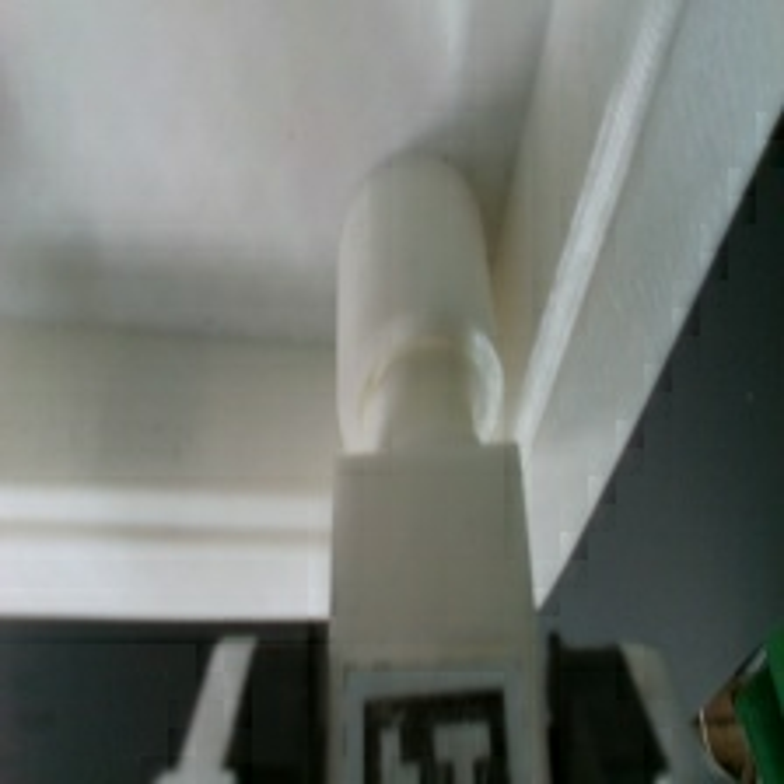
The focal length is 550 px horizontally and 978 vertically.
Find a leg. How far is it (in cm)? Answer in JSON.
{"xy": [439, 386], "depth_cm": 8.6}
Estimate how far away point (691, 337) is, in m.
0.15
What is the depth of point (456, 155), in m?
0.12
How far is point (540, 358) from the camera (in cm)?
10.7
